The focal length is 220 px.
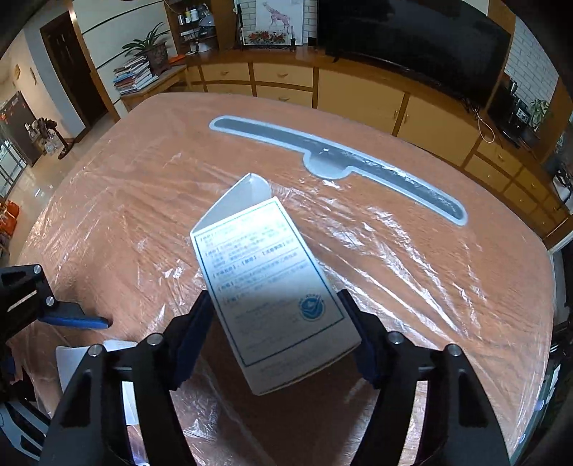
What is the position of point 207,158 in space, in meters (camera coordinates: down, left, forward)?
(-0.075, 0.062, 0.183)

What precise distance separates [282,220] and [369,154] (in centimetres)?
13.2

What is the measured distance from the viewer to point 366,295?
0.408ft

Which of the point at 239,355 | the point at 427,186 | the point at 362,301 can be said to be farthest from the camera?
the point at 427,186

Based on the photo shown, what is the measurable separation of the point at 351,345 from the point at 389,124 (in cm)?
146.3

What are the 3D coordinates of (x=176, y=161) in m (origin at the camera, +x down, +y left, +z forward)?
(-0.076, 0.096, 0.185)

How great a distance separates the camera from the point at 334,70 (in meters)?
0.96

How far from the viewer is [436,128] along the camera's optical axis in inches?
37.49

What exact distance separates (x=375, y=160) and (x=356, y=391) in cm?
17.9

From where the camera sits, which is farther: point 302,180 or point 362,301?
point 302,180

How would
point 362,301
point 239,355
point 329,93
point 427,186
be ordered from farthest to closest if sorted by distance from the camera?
point 329,93 → point 427,186 → point 362,301 → point 239,355

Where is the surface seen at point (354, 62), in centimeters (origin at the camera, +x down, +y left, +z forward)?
(-112.8, -49.2, 98.4)

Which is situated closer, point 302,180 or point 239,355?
point 239,355

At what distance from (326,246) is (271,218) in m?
0.06

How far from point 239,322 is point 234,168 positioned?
0.13 meters

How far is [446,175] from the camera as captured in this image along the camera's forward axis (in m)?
0.17

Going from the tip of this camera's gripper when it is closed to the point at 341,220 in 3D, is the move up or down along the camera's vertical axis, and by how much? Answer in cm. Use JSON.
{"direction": "up", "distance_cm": 5.1}

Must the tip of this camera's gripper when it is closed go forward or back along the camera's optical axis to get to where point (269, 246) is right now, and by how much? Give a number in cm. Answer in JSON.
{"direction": "back", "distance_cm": 3.6}

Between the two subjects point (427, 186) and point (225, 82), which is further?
point (225, 82)

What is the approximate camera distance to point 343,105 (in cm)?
114.9

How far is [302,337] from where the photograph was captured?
7.7 centimetres

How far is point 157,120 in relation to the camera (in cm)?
23.1

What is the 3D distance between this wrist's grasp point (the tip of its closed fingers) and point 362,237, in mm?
70

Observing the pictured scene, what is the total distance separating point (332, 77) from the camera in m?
1.01

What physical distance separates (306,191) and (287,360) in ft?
0.39

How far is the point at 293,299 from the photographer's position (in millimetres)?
83

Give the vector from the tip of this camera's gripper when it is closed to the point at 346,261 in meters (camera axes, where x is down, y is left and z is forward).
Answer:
(-0.024, -0.043, 0.005)
